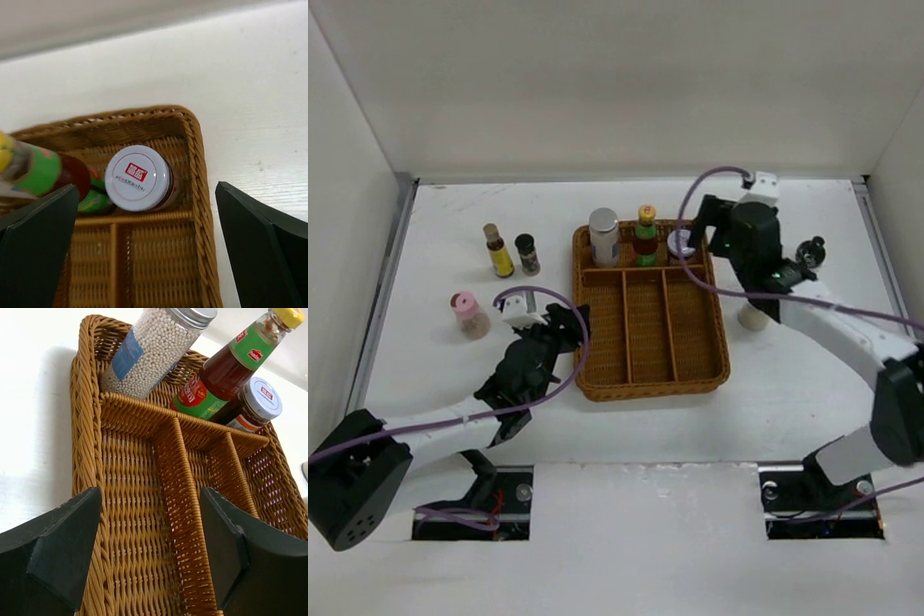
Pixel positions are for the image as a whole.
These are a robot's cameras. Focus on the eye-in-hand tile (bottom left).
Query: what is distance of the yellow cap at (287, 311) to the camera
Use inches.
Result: The camera is 9.8 inches from the yellow cap at (287, 311).
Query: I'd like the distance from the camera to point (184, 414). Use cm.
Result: It's 31.6 centimetres away.
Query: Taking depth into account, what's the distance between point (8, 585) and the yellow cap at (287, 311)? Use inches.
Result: My estimate is 11.5 inches.
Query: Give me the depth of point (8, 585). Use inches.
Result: Around 2.4 inches.
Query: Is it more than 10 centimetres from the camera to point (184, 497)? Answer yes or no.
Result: yes
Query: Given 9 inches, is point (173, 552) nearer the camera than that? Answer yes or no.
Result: no
